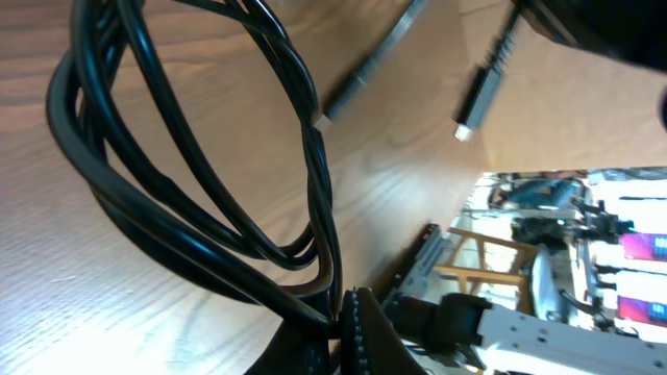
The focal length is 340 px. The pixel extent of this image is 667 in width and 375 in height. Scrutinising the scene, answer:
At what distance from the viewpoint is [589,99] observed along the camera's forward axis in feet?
2.327

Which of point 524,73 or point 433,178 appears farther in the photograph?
point 524,73

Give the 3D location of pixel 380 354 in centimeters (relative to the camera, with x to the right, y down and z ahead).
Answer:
(0.8, 3.0, 6.1)

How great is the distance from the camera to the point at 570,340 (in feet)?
1.141

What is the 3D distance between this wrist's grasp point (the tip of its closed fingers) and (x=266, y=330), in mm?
319

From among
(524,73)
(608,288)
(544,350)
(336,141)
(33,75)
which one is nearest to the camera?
(33,75)

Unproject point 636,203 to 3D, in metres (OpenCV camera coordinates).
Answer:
(2.351, 0.123, 2.622)

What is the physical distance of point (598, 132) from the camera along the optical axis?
2.392 ft

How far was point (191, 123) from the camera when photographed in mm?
311

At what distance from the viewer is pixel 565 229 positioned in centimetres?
267.6

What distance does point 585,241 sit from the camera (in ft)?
9.012

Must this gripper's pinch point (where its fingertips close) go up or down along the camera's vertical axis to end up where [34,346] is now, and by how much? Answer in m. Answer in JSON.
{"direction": "down", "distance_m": 0.076}

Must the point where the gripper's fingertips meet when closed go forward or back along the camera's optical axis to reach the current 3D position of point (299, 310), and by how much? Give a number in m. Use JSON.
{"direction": "back", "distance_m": 0.023}

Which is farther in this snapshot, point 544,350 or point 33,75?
point 544,350

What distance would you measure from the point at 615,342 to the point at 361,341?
1.287ft

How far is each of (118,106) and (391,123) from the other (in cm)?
39.3

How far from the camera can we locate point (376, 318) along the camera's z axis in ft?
0.245

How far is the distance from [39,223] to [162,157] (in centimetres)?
9.6

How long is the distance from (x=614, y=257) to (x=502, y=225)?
33.14 inches

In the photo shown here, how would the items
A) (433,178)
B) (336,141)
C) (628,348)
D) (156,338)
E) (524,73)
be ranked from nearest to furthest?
(156,338), (628,348), (336,141), (433,178), (524,73)

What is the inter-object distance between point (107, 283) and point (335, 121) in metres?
0.311

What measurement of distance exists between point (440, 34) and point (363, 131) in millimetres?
342

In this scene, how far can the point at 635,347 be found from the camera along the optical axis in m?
0.316

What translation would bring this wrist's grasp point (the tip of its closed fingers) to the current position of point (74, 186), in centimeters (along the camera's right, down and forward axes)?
(-19.2, -3.4, 15.2)

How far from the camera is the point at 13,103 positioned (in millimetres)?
222

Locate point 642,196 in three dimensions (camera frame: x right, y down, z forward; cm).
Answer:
(239.0, 6.6, 261.2)

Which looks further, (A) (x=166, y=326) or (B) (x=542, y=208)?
(B) (x=542, y=208)
